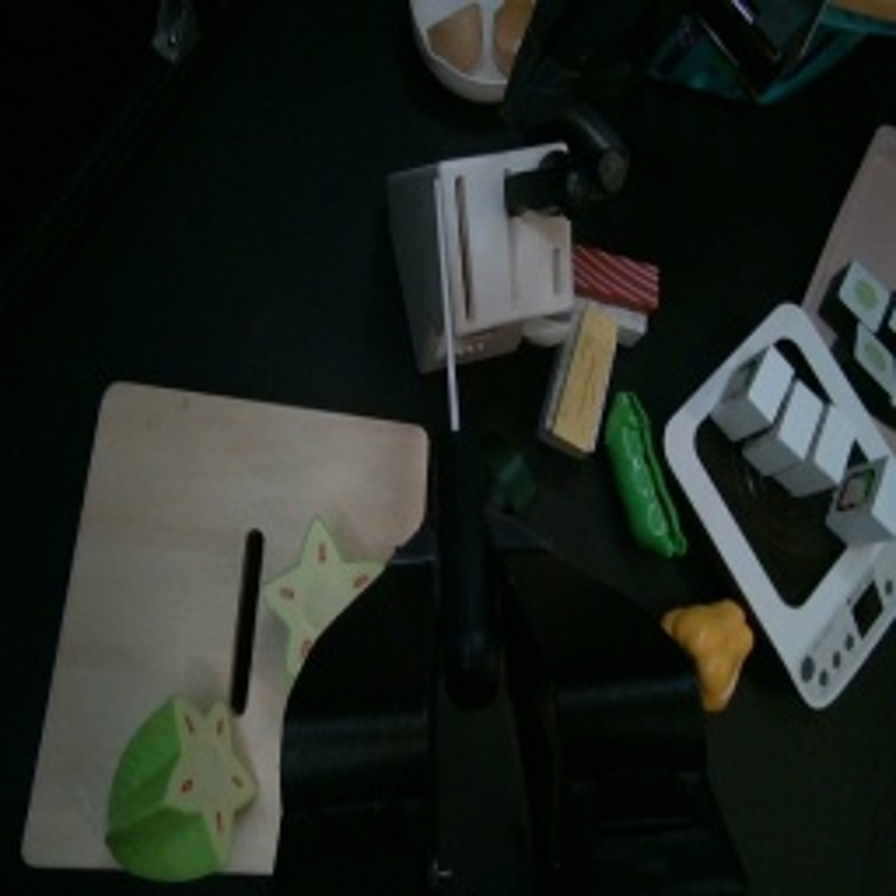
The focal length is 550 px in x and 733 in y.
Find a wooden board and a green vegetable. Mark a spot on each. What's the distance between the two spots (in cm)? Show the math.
Wooden board: pixel (211, 526), depth ≈ 22.9 cm
Green vegetable: pixel (635, 474), depth ≈ 34.9 cm
Difference in the image plane ≈ 21.8 cm
Depth difference = 34.9 - 22.9 = 12.0 cm
Straight-line distance = sqrt(difference in the image plane^2 + depth difference^2) = sqrt(21.8^2 + 12.0^2) = 24.9 cm
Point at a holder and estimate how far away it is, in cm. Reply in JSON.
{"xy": [488, 239], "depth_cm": 26.4}
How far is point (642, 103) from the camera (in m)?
0.42
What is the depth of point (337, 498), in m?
0.24
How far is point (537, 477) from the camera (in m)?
0.36
